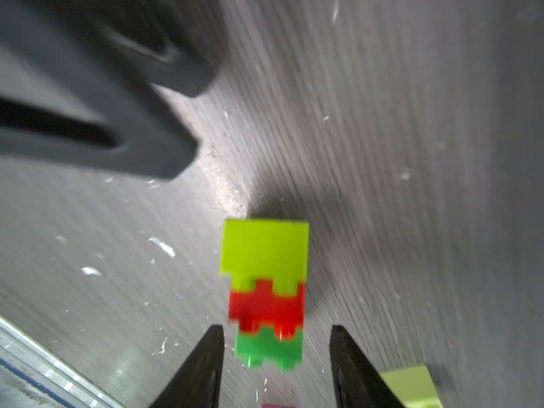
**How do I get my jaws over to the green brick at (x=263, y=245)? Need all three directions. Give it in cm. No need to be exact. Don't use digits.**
one centimetre left / four centimetres up / one centimetre forward

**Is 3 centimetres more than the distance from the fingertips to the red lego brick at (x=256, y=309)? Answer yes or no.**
yes

